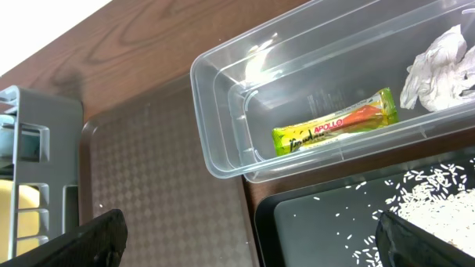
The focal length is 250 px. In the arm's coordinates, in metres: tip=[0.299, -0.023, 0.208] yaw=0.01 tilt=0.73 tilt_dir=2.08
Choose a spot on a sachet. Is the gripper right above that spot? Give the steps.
Sachet: pixel (336, 128)
Where the gripper would land: (322, 204)
Error right in the image: about 0.022 m
Error up in the image: about 0.083 m
Image right, in the arm's axes = (cos(yaw), sin(yaw)) = (cos(0.01), sin(0.01)) = (1.000, 0.010)
Image up, in the arm's axes = (-sin(yaw), cos(yaw)) = (-0.010, 1.000)
Move = error right * image right + error up * image up = 0.022 * (1.000, 0.010) + 0.083 * (-0.010, 1.000) = (0.021, 0.083) m
New position = tip + move = (0.299, -0.023) + (0.021, 0.083) = (0.320, 0.060) m
Distance to move = sqrt(0.021^2 + 0.083^2) = 0.086 m
Lined up (within 0.02 m)? 0.086 >= 0.02, so no
